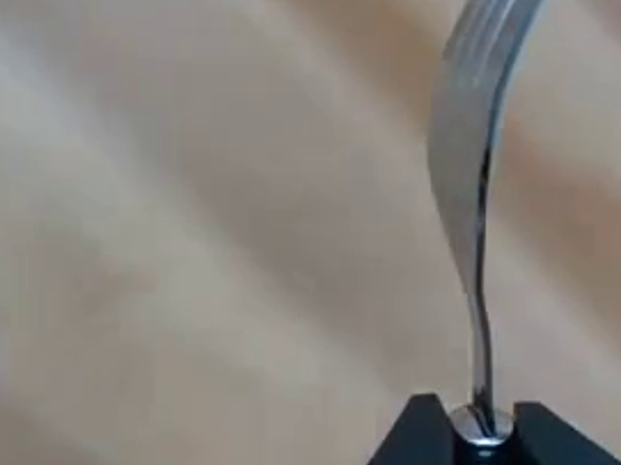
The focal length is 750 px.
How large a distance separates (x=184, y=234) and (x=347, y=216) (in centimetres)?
3.3

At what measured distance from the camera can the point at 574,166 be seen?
15.3 centimetres

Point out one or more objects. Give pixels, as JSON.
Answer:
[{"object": "white-handled fork", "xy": [480, 234]}]

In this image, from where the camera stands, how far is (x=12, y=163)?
0.511ft

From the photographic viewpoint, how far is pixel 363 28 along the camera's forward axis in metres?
0.150

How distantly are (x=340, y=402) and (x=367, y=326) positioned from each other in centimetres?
1.9

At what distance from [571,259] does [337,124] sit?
0.058 meters

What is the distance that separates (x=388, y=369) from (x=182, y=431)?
0.047 meters

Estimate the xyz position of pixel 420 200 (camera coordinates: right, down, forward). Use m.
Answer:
(0.023, -0.007, 0.155)

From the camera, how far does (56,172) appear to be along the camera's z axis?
0.512 feet

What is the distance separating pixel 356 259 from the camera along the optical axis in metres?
0.158

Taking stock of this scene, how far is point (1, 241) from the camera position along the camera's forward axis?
0.520 ft

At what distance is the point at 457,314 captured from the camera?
160mm

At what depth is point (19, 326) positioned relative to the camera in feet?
0.530

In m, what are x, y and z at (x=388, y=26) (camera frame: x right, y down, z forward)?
(0.016, -0.040, 0.149)
